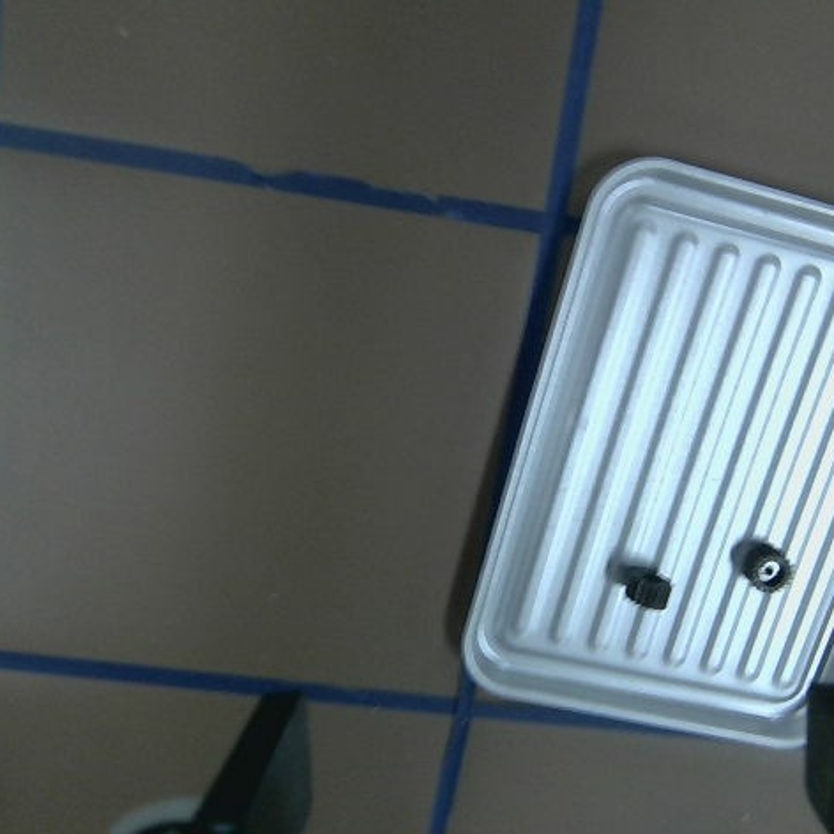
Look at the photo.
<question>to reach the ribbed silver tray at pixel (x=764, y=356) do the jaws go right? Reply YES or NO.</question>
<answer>YES</answer>
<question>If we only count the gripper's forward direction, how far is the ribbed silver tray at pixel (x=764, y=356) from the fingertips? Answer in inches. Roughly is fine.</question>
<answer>9 inches or so.</answer>
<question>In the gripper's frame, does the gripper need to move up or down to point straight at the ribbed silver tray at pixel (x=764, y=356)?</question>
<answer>Move up.</answer>
